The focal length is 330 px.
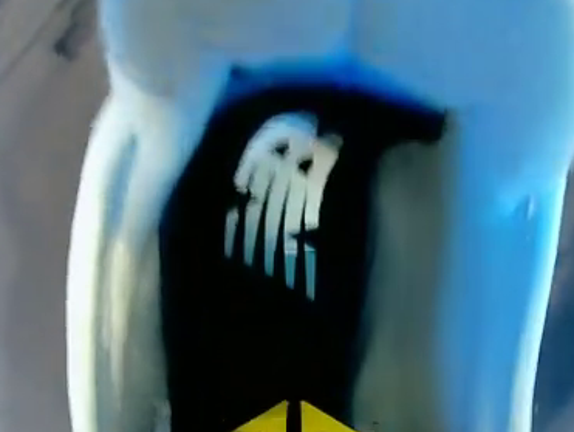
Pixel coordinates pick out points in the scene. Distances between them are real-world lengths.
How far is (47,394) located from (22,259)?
78 mm

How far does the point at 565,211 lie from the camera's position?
0.397 feet

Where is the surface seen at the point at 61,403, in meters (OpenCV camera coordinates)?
(-0.129, 0.095, 0.127)

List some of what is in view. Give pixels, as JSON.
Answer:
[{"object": "dark insole", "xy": [274, 212]}]

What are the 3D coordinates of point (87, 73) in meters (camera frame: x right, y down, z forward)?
(-0.104, -0.082, 0.139)

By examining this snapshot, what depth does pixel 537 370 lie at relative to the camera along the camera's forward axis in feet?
0.381

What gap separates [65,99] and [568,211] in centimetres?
26.5

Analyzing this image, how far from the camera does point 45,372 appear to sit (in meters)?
0.128

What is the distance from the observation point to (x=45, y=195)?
13.5 cm

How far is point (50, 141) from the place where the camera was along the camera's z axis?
0.137 metres

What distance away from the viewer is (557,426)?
11.2cm

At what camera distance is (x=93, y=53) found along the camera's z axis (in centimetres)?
14.0

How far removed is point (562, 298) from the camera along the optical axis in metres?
0.118
